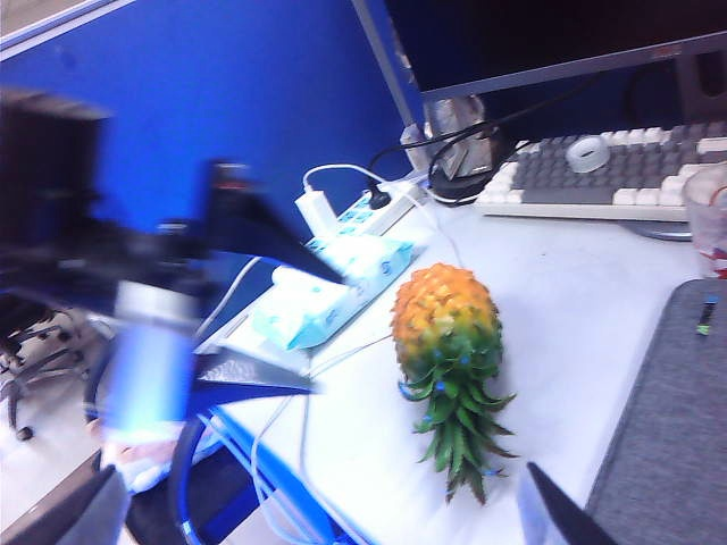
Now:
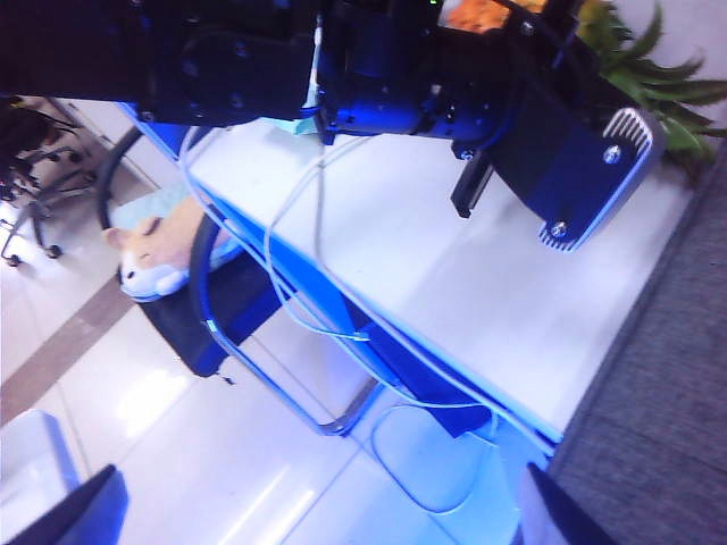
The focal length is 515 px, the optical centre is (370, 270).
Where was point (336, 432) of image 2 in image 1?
out of view
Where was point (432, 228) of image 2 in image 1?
[404, 446]
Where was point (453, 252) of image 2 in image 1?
[423, 471]
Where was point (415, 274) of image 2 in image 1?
[389, 491]
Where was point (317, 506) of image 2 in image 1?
out of view
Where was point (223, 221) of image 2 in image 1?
[209, 420]
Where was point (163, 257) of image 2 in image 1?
[144, 450]
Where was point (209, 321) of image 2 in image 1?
[185, 523]
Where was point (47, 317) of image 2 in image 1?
[6, 506]
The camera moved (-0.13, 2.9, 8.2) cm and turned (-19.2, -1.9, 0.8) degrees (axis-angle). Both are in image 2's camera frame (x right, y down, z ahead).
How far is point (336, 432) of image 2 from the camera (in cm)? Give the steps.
Same point in image 1: out of view, so can't triangulate
Depth ≈ 127.3 cm
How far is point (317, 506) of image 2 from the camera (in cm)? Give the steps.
Same point in image 1: out of view, so can't triangulate
Depth ≈ 120.5 cm
